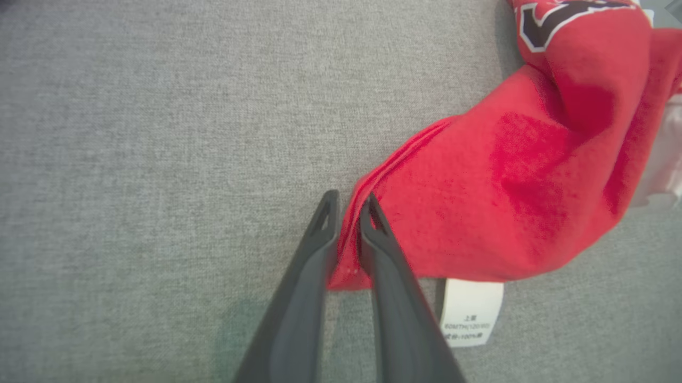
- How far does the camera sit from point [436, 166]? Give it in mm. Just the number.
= 122
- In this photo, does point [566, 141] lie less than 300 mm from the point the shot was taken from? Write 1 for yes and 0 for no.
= 1
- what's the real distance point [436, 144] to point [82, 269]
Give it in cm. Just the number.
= 15.0
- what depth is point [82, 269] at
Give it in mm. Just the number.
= 88
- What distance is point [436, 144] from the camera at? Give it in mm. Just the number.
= 125
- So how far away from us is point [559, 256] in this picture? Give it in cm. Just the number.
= 11.5
